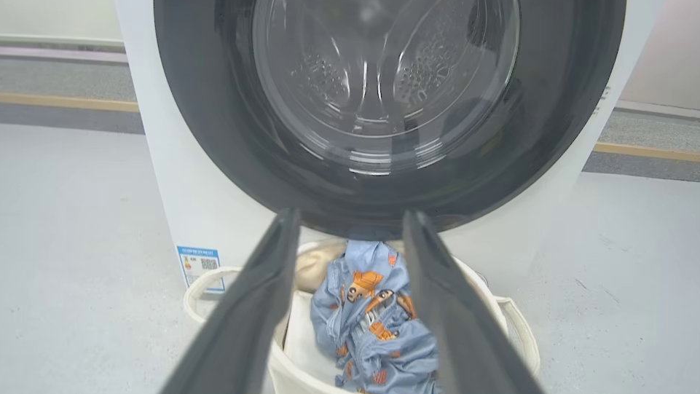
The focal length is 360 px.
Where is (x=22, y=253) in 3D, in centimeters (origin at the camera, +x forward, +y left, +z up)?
(79.1, 71.8, -12.3)

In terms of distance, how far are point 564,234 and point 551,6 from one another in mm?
754

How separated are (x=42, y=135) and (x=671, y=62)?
7.745 feet

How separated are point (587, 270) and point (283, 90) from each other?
2.687 ft

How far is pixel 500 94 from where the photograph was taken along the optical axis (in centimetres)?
42.5

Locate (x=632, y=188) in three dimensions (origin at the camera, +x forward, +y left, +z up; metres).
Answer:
(1.134, -0.938, 0.027)

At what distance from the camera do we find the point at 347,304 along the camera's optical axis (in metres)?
0.472

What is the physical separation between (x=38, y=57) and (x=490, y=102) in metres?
1.714

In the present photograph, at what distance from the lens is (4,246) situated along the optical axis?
2.628ft

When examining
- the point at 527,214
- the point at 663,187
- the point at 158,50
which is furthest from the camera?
the point at 663,187

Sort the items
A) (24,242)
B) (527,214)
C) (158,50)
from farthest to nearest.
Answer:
(24,242) → (527,214) → (158,50)

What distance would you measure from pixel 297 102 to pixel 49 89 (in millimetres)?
1189

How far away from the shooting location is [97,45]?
133.2 centimetres

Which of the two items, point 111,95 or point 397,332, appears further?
point 111,95

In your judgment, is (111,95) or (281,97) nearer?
(281,97)

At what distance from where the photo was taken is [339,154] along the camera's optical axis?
0.509 metres

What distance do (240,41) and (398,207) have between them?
288 mm

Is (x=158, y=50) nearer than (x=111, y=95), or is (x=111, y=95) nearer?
(x=158, y=50)

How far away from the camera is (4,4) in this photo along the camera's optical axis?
1246 millimetres

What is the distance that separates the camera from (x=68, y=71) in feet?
4.220

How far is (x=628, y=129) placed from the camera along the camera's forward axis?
1225 millimetres

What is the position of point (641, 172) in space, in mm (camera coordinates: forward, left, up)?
(1200, -1028, 86)

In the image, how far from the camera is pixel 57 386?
57.6 centimetres
